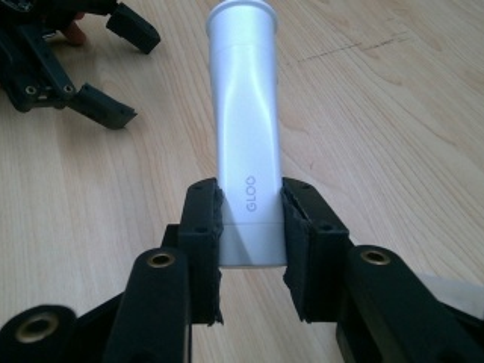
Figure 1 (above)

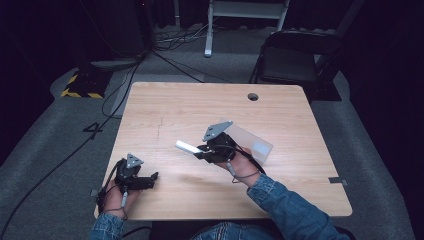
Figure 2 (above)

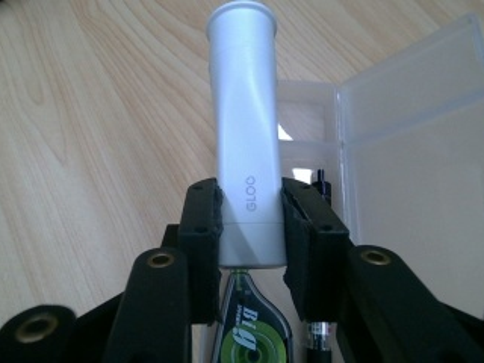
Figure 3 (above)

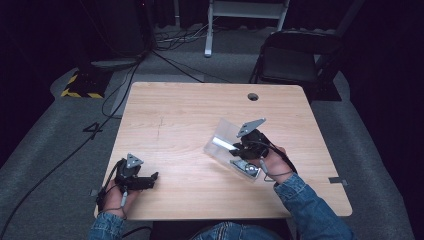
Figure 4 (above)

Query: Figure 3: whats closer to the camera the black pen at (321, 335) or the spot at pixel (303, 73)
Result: the black pen at (321, 335)
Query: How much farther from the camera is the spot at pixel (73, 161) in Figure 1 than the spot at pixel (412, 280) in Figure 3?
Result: 16.3 cm
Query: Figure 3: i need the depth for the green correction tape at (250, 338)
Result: about 15.4 cm
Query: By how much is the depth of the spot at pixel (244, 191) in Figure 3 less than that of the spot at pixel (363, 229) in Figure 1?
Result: 11.9 cm
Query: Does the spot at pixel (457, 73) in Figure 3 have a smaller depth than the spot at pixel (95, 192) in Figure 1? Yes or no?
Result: yes
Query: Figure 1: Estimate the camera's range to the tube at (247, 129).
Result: about 10.2 cm
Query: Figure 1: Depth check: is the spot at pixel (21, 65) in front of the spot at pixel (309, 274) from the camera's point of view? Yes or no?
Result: no
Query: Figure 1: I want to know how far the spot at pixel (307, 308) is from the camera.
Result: about 7.9 cm
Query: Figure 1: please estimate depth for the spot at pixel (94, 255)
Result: about 19.6 cm
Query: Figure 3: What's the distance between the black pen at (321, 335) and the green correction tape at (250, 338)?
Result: about 3.7 cm
